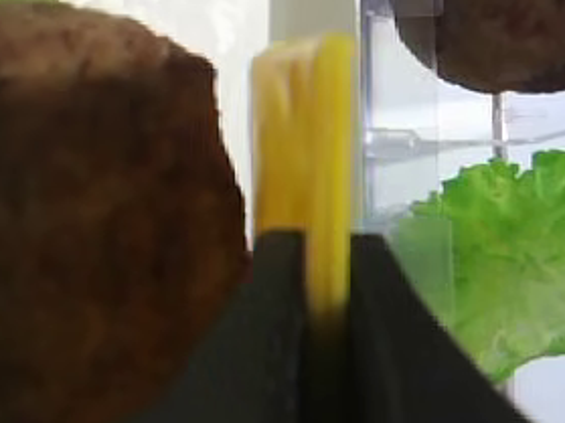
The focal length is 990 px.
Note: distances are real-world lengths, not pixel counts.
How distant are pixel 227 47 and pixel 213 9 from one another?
11mm

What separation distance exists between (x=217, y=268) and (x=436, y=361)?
0.10 metres

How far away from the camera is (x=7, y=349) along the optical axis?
0.441ft

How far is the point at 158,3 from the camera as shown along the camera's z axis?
0.739 ft

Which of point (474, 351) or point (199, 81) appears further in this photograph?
point (474, 351)

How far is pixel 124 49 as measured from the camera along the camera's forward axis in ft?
0.50

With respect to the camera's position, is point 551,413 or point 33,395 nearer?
point 33,395

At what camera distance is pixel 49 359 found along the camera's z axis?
14.3cm

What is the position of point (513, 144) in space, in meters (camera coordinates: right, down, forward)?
(0.119, -0.034, 0.508)

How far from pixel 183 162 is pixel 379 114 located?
0.18 m

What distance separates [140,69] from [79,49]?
0.050ft

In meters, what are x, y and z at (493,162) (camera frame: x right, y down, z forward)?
(0.072, -0.016, 0.336)

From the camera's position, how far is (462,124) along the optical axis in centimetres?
44.5

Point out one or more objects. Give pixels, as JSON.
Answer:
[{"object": "cheese", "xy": [302, 152]}]

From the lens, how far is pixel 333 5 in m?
0.27

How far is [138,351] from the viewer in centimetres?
16.4

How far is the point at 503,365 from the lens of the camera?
345mm

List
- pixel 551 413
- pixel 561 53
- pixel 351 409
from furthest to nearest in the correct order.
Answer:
pixel 551 413 → pixel 561 53 → pixel 351 409
